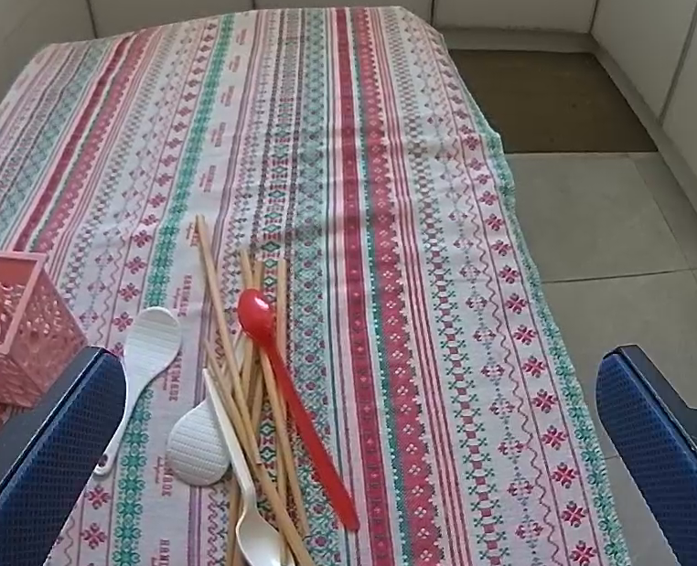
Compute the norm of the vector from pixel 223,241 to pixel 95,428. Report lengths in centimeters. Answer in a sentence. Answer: The distance is about 38.0cm.
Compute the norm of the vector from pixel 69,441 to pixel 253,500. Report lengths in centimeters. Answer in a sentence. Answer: The distance is about 26.2cm.
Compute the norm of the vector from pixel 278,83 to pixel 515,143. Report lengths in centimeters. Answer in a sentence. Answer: The distance is about 59.3cm.
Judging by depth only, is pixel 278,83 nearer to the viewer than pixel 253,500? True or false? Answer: False
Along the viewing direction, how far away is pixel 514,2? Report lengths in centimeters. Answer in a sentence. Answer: It's about 112.4cm away.
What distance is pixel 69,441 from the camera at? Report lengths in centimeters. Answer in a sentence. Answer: The depth is 9.0cm.
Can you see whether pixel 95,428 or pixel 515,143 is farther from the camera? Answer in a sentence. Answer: Pixel 515,143 is the more distant one.
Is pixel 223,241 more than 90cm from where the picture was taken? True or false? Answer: False
